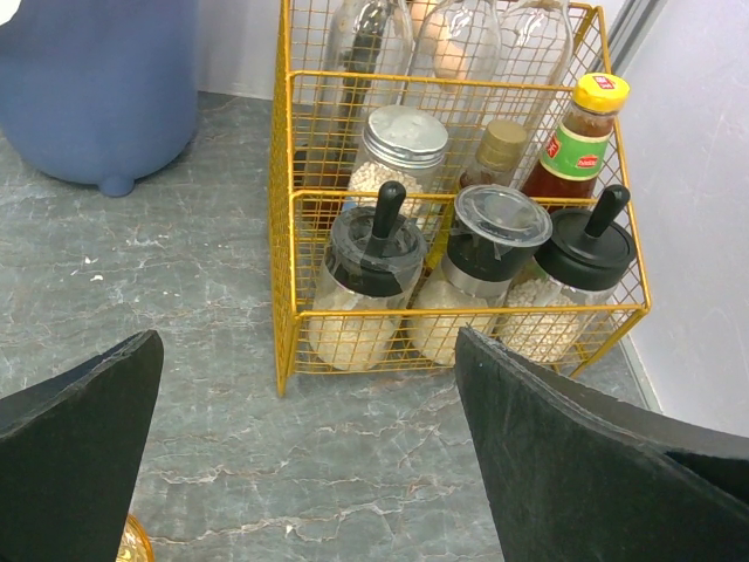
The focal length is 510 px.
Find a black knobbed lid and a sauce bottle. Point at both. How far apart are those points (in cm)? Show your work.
Black knobbed lid: pixel (588, 254), depth ≈ 33.9 cm
Sauce bottle: pixel (567, 170), depth ≈ 36.5 cm
Gap across the image ≈ 6.3 cm
Depth gap = 36.5 - 33.9 = 2.6 cm
Straight-line distance = √(gap across the image² + depth gap²) = √(6.3² + 2.6²) = 6.8 cm
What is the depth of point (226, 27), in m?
0.640
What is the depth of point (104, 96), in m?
0.449
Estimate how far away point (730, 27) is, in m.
0.464
